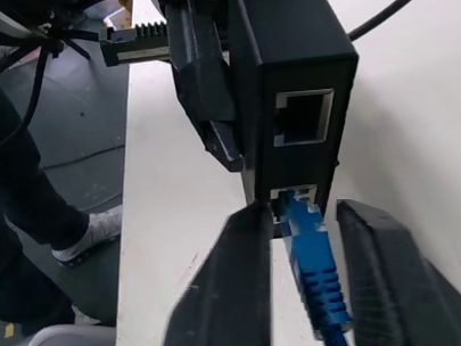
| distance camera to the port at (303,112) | 100mm |
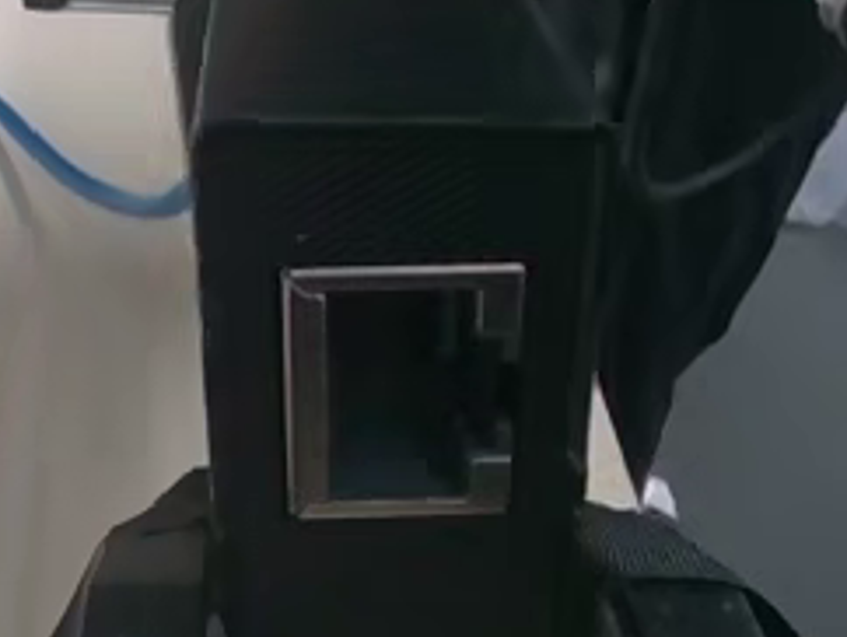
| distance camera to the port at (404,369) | 77mm |
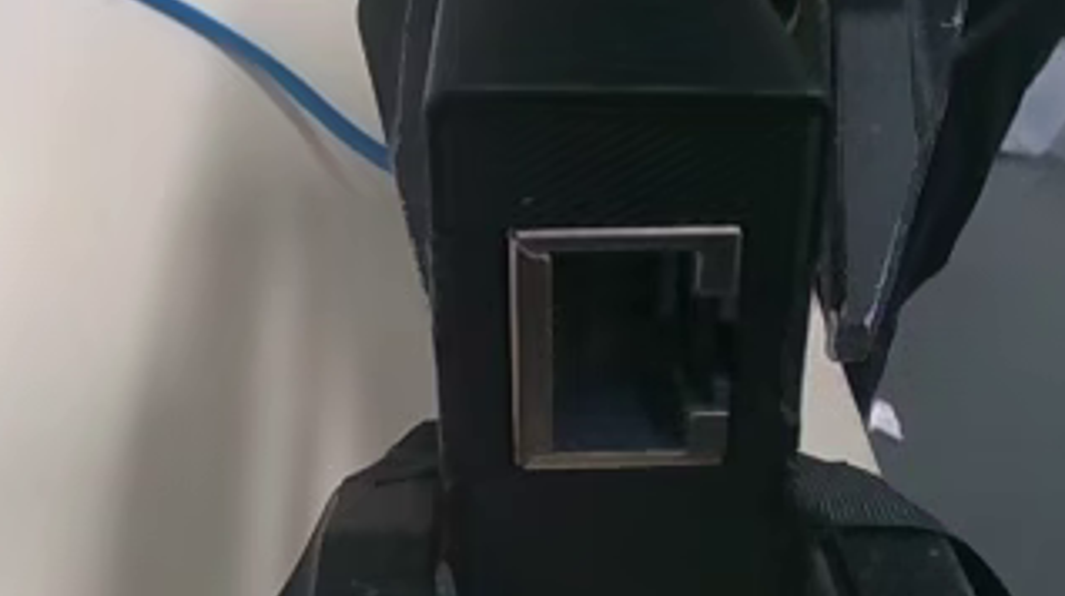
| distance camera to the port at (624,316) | 75mm |
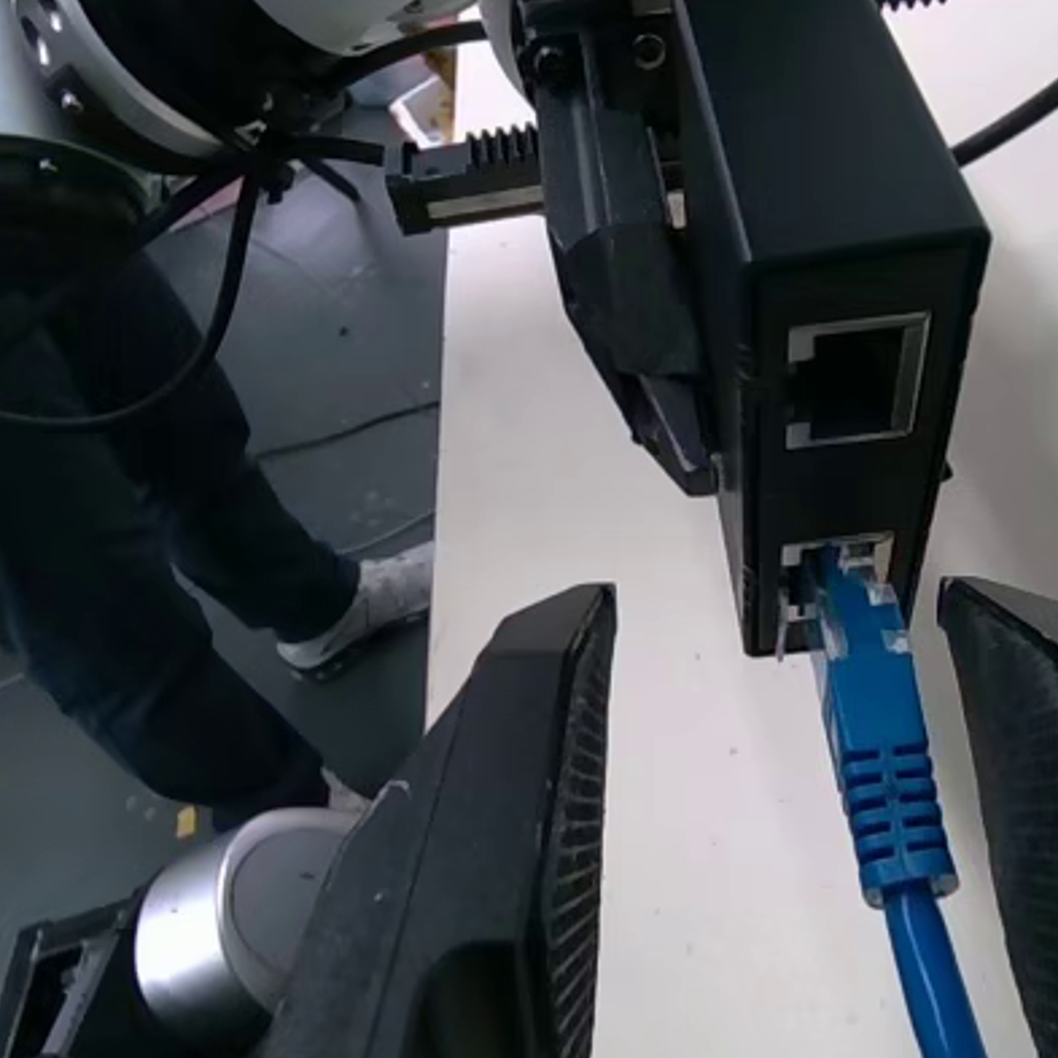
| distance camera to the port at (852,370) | 101mm |
